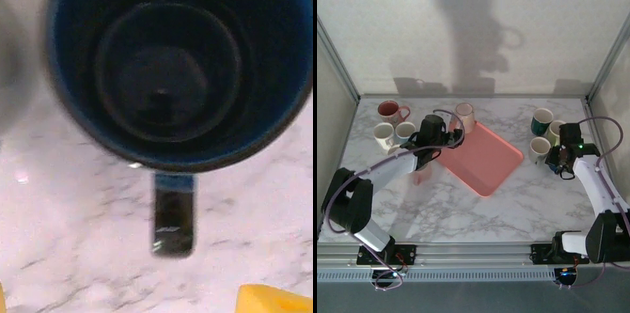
Question: camera to the blue mug seen at 183,31 distance pls
Answer: 21.1 centimeters

Question: Which one is closer up, pixel 148,58 or pixel 180,184?
Answer: Pixel 180,184

Question: what is distance between the blue mug seen at 183,31 and pixel 180,184
Answer: 9.9 centimeters

Question: Can you tell if pixel 125,95 is more than 40 centimeters away from the camera?
Answer: No

Question: What's the distance to pixel 299,194 from the camera position?
Answer: 22.1 centimeters

Question: Estimate how far from the lens pixel 106,268 is.
Answer: 21.9 centimeters

Question: From the camera, how far is pixel 108,284?
Answer: 22.0 centimeters

